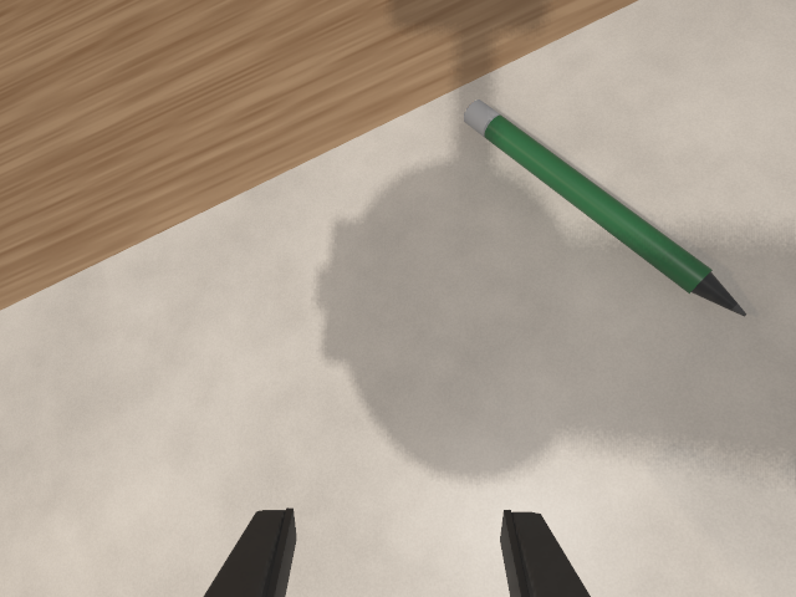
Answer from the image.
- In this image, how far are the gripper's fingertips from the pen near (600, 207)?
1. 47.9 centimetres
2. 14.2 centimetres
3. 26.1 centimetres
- 2
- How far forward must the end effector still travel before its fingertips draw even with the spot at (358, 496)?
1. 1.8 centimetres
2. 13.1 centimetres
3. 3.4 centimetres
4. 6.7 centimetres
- 4
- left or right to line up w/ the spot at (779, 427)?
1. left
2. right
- 2
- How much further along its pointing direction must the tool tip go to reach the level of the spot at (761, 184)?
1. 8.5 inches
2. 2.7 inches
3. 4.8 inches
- 3
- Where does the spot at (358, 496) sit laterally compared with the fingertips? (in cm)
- left by 1.5 centimetres
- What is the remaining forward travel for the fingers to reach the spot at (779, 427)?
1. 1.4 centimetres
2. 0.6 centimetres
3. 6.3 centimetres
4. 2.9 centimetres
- 3
